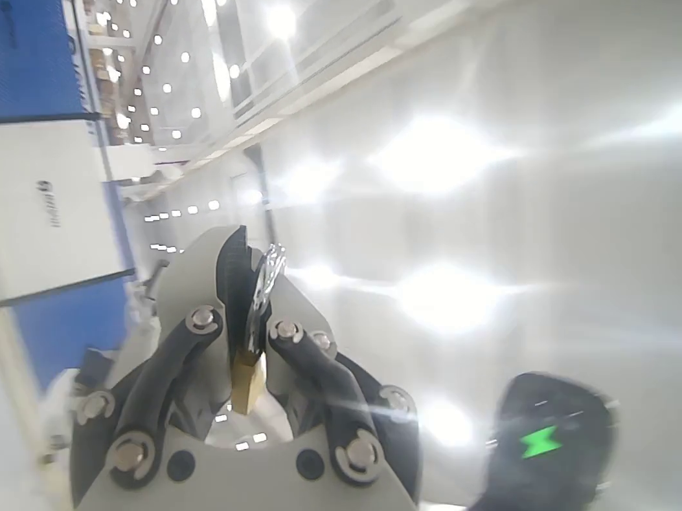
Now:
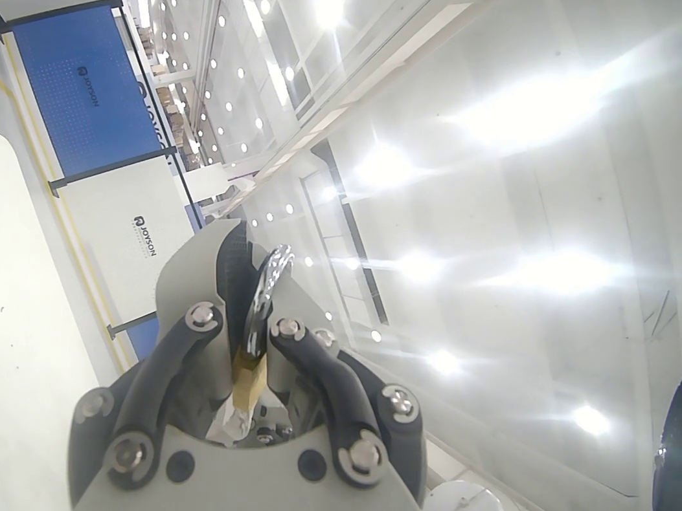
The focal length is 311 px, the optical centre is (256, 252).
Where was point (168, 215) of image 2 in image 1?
[81, 187]
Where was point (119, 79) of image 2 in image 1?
[48, 27]
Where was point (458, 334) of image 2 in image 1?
[349, 342]
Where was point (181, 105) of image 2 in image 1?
[115, 73]
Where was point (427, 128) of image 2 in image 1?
[349, 153]
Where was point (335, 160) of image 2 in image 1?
[264, 165]
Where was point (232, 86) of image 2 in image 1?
[174, 69]
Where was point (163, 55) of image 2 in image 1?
[103, 16]
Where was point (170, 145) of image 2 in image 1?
[94, 111]
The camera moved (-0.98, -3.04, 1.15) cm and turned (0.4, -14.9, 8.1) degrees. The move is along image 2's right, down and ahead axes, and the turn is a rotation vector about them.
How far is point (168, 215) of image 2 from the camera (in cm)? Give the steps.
In image 1: (81, 187)
Lens distortion: small
With the camera's turn undone = (81, 187) rotated by (-0.4, 14.9, -8.1) degrees = (169, 213)
Parallax in y = 213 - 215 = -2 px, too small to triangulate
Estimated depth ≈ 297.3 cm
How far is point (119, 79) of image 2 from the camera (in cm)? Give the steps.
In image 1: (48, 27)
Lens distortion: too large to triangulate
Estimated depth ≈ 281.6 cm
